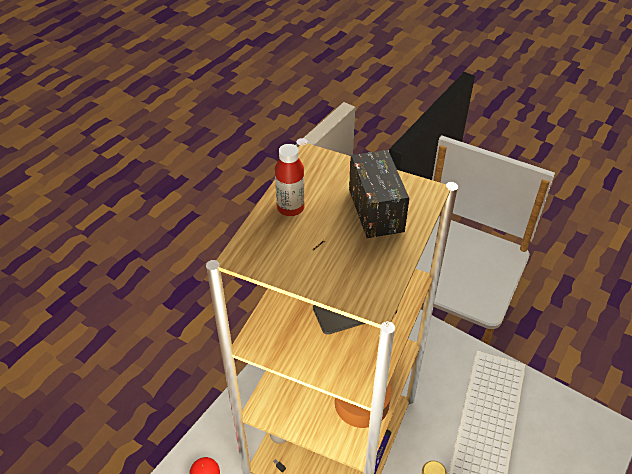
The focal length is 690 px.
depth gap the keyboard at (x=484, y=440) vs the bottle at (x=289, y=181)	0.56 meters
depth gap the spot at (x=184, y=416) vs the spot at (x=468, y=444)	1.04 meters
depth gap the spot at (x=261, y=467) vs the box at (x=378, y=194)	0.54 meters
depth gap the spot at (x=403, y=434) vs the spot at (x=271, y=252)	0.58 meters
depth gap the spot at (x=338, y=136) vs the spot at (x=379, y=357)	1.81 meters
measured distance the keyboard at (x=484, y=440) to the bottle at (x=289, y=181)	0.91 meters
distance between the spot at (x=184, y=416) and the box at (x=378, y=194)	1.87 meters
